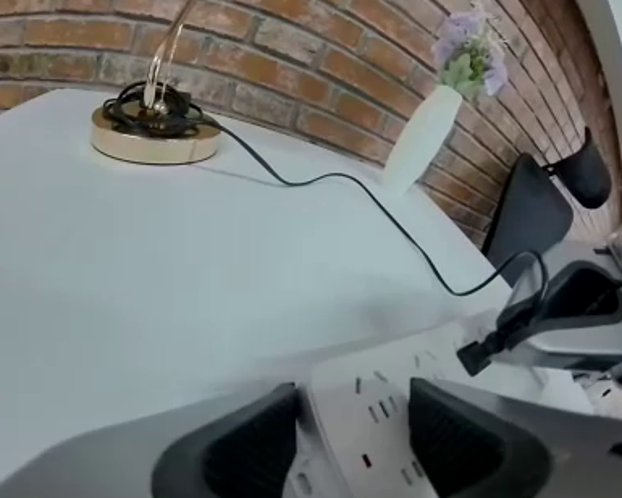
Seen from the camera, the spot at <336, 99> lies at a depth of 0.438 metres.
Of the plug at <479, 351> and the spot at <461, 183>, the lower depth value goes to the plug at <479, 351>.
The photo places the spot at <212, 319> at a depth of 0.134 metres.
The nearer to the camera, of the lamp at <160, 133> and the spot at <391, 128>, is the lamp at <160, 133>.
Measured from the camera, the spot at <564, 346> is 0.080 metres away.
